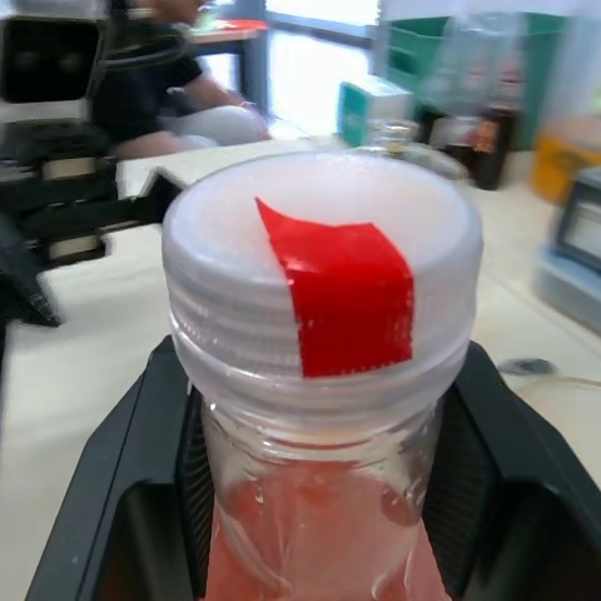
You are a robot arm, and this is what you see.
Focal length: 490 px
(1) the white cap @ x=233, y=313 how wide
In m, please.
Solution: 0.037
